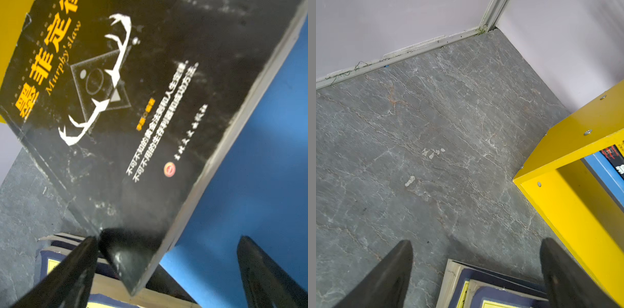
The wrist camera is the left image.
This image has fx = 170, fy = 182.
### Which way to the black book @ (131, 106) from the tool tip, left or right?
Should be left.

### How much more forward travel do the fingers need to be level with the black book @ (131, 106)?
1.5in ahead.

